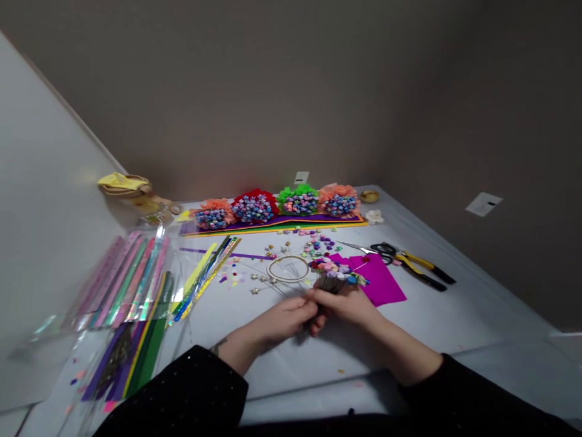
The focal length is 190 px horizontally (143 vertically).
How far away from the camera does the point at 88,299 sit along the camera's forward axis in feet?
1.117

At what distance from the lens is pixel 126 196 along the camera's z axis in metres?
0.399

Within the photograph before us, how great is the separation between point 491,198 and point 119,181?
784 millimetres

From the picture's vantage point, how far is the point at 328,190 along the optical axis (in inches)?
21.48

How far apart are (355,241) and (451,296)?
8.71 inches

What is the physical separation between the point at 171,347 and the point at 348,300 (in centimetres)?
30.8

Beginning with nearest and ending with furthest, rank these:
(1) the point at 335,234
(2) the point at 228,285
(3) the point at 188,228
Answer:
(2) the point at 228,285 → (3) the point at 188,228 → (1) the point at 335,234

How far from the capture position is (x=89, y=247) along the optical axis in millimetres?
399

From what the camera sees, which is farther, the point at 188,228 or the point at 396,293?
the point at 188,228

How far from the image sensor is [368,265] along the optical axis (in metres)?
0.433

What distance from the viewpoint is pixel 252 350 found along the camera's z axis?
0.253 m

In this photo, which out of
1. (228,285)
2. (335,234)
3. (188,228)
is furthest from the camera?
(335,234)

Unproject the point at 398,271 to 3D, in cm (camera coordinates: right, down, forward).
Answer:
(23.1, 15.3, 43.0)

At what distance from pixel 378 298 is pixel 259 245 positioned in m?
0.289

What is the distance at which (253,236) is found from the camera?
1.636ft

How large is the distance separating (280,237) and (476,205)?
1.435ft

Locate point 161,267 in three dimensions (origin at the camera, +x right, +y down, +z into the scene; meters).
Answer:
(-0.286, 0.143, 0.402)

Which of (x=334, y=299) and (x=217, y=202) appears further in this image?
(x=217, y=202)

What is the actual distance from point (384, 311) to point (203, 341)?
12.94 inches

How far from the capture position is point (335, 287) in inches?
11.86

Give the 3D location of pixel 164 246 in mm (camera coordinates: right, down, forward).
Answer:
(-305, 89, 440)

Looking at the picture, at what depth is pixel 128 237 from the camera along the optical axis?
0.466 meters

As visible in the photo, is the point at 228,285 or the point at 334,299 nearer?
the point at 334,299
